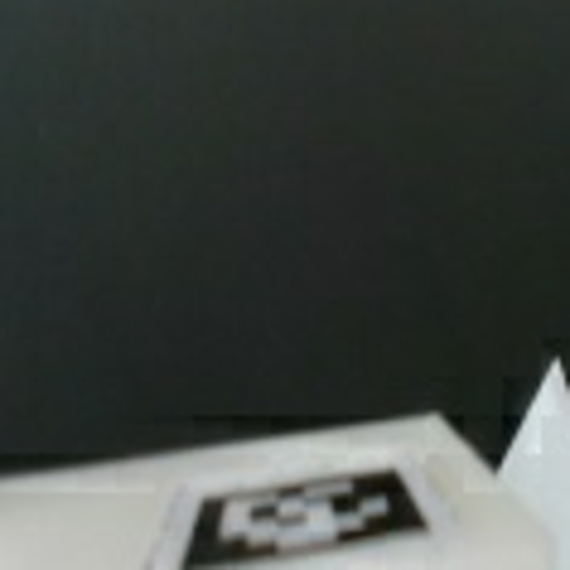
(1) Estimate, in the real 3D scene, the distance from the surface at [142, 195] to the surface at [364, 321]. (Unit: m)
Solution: 0.044 m
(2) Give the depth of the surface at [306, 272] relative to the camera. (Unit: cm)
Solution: 14.4 cm
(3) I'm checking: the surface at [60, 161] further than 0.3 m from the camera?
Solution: nope
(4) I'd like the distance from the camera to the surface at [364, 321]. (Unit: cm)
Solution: 14.9 cm
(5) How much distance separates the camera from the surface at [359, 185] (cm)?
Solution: 14.9 cm
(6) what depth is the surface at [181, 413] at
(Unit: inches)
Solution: 5.2 in
